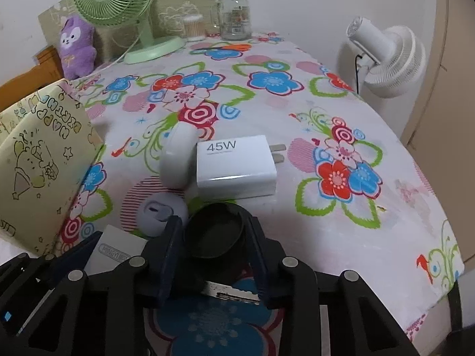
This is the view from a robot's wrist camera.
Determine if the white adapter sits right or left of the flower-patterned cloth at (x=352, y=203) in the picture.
Left.
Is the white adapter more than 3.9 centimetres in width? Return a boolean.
True
